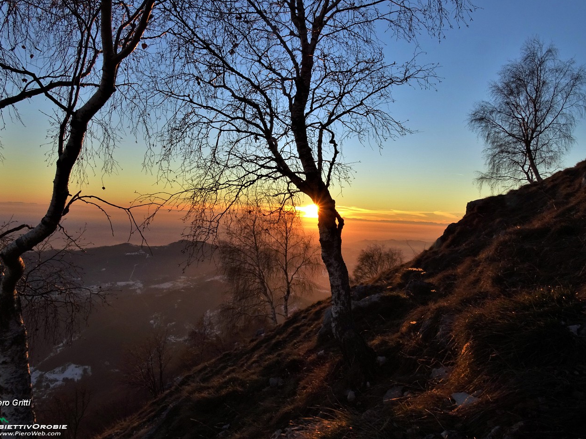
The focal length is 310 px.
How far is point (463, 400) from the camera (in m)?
2.56
